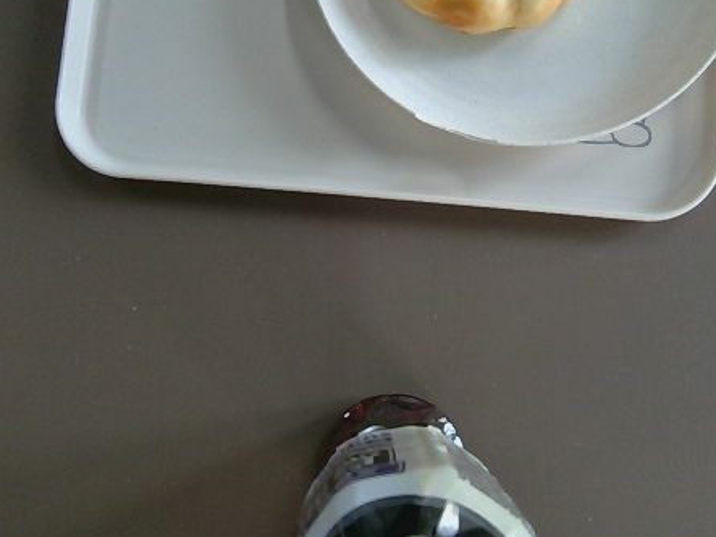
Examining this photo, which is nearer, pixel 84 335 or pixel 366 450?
pixel 366 450

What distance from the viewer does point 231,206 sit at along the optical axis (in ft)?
1.16

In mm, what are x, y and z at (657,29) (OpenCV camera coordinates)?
(139, -111, 343)

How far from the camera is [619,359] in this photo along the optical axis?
343 mm

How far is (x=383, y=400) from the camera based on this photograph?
13.35 inches

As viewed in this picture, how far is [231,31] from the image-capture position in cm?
35.7

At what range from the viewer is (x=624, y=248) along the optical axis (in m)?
0.35

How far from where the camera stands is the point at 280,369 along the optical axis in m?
0.35

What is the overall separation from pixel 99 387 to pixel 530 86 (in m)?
0.24

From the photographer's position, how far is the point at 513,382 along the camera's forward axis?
34.4cm

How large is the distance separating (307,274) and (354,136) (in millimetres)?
69

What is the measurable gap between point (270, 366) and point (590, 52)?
209mm

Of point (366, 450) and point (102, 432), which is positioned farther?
point (102, 432)

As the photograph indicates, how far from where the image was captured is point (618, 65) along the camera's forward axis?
0.34 m

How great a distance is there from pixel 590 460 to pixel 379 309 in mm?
117

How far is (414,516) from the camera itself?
169 mm

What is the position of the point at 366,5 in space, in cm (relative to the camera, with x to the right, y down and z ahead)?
(0.4, -12.4, 35.0)

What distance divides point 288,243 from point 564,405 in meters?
0.15

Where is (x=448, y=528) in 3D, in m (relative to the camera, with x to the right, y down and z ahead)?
(0.020, 0.058, 0.169)

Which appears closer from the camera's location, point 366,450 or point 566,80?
point 366,450

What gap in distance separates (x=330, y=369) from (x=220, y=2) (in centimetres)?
18.4
